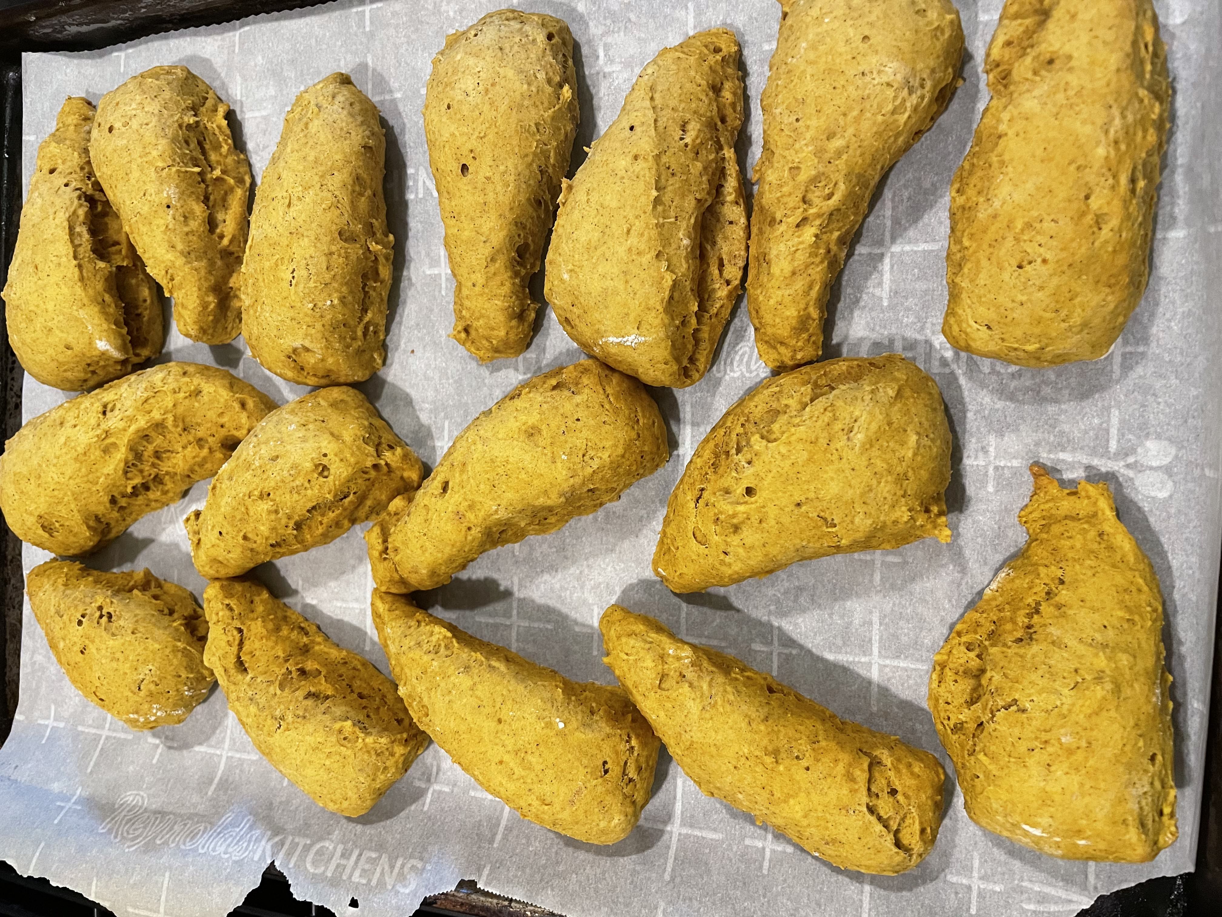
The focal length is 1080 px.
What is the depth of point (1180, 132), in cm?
27.3
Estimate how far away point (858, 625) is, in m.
0.31
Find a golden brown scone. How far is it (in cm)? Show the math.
Position in the image: (1064, 689)
Opposite edges: (1046, 472), (1068, 857)
Apparent size = √((1068 - 1046)² + (857 - 472)²) = 386 px
Physical size ≈ 9.7 cm
Distance = focal length · physical size / apparent size = 1080 · 9.7 / 386 = 27.1 cm
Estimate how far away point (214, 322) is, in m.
0.36
